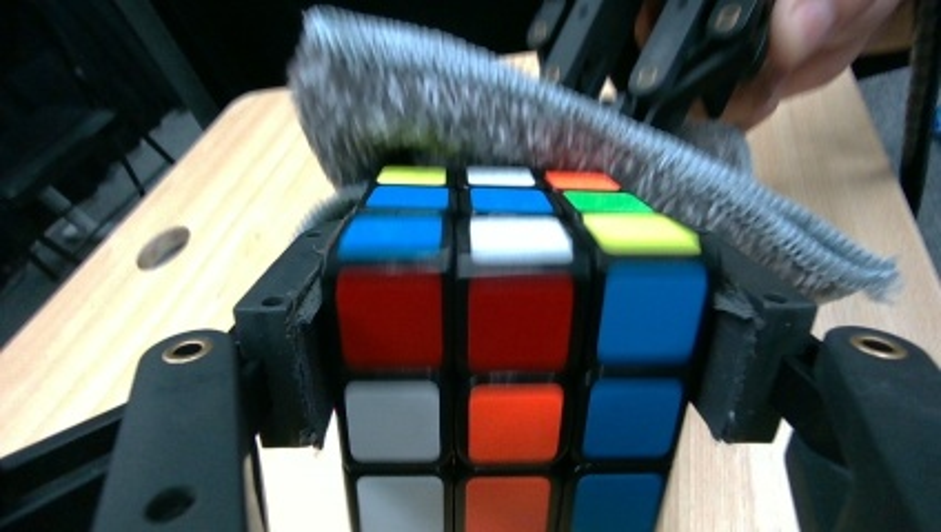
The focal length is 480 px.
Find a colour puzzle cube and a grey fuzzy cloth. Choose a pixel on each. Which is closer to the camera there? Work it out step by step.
Colour puzzle cube: at (518, 284), depth ≈ 7.2 cm
Grey fuzzy cloth: at (400, 89), depth ≈ 11.0 cm
Comparison: 7.2 < 11.0
Closer: colour puzzle cube
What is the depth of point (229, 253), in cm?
37.9
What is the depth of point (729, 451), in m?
0.197
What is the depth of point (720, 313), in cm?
7.6
